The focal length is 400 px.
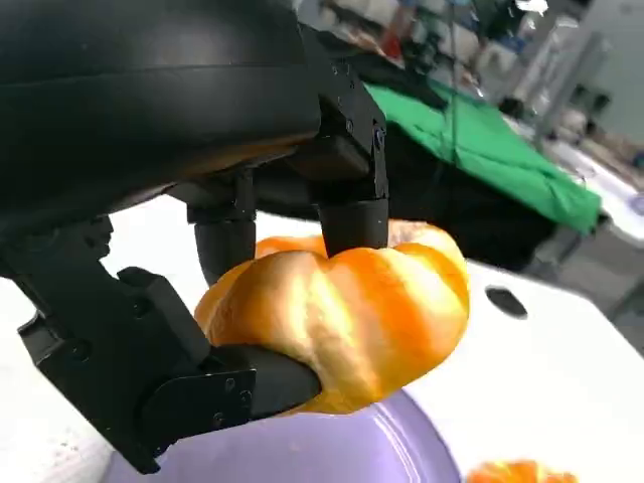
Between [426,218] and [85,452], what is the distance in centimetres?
67.6

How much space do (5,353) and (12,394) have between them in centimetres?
3.0

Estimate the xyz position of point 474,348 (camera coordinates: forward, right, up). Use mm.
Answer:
(411, 153, -110)

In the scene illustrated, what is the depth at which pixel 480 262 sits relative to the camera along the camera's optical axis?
83.7 cm

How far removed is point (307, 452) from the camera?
0.810 ft

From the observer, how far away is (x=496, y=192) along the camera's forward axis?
2.482 ft

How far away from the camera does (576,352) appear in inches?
18.90

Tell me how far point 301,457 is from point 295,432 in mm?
16

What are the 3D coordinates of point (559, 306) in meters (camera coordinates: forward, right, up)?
(0.574, 0.339, -0.093)

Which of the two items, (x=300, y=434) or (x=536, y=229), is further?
(x=536, y=229)

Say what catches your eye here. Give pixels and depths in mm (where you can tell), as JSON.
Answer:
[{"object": "bread", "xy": [352, 313]}, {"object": "plate", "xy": [332, 454], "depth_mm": 251}]

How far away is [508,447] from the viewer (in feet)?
1.038

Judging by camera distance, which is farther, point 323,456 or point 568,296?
point 568,296

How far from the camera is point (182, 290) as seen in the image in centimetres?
32.8

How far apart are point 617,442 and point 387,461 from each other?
0.262 m

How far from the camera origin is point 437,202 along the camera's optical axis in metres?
0.766

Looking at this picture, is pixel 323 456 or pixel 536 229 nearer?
pixel 323 456

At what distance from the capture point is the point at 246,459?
0.752 feet
